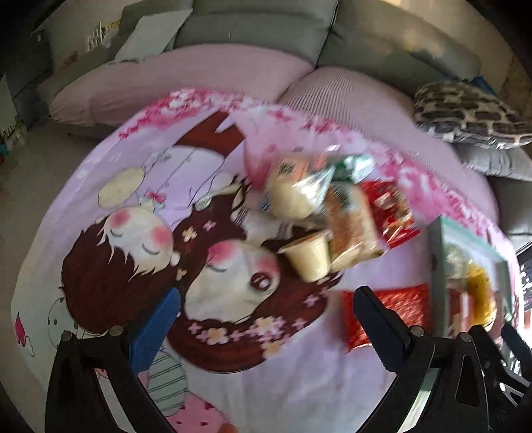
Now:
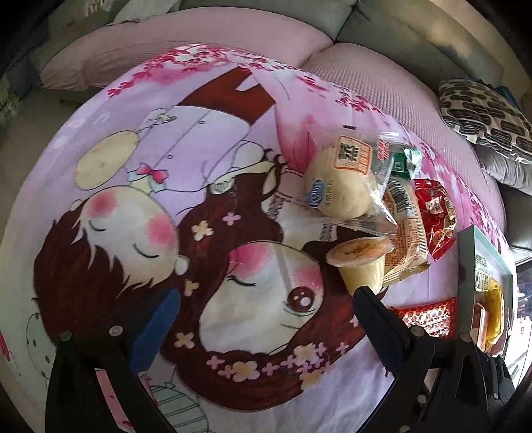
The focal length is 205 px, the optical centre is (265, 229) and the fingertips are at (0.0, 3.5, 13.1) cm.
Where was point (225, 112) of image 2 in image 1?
[206, 149]
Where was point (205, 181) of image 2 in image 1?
[191, 201]
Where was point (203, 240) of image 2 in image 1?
[189, 241]
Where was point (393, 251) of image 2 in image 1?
[336, 242]
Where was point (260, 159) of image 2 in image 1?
[230, 183]
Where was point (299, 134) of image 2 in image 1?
[261, 160]
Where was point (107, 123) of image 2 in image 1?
[120, 161]
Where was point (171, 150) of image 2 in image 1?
[168, 180]
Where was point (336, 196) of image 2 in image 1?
[279, 202]
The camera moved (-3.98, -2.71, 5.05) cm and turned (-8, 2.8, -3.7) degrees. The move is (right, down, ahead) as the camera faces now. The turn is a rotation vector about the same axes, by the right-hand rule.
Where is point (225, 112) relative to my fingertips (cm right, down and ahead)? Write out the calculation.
Same point in image 1: (206, 149)
Lens distortion: large, but it has little effect on this depth
Without the rotation = (206, 149) rotated by (8, -2.8, 3.7) degrees = (197, 108)
Disparity in x = 197 - 225 = -28 px
Pixels from centre = 197 - 265 = -68 px
Depth = (focal length * move right - pixels from centre * move ahead) / disparity = (205 * (-3.98) - (-68) * 5.05) / (-28) = (-815.9 - (-343.4)) / (-28) = -472.5 / (-28) = 16.9 cm
Right of the camera: about -3.8 cm
Down from the camera: about -11.1 cm
From the fingertips = (right, down, depth) - fingertips = (-3.8, -11.1, 16.9) - (0.0, 3.5, 13.1) = (-3.8, -14.6, 3.8) cm
Between the fingers? no
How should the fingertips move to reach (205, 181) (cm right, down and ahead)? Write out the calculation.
Same point in image 1: (191, 201)
Lens distortion: too large to triangulate
Depth by eye: about 14.1 cm
Right of the camera: about -4.3 cm
Down from the camera: about -3.5 cm
From the fingertips = (right, down, depth) - fingertips = (-4.3, -3.5, 14.1) - (0.0, 3.5, 13.1) = (-4.3, -7.0, 1.0) cm
Between the fingers? no
